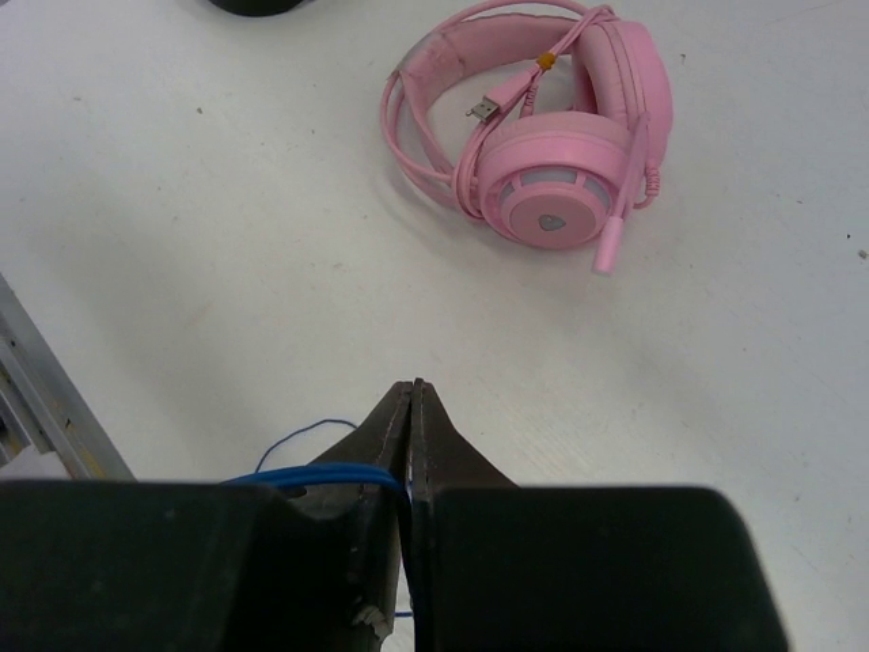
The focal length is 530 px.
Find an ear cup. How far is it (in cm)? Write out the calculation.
Pixel: (550, 169)
Edge pixels: (535, 244), (562, 113)
Apparent size = sqrt((562 - 535)**2 + (244 - 113)**2) = 134 px
Physical size ~ 8.5 cm
Distance = focal length * physical size / apparent size = 530 * 8.5 / 134 = 33.6 cm
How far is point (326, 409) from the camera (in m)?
0.37
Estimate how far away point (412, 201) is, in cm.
41.2
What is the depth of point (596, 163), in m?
0.30
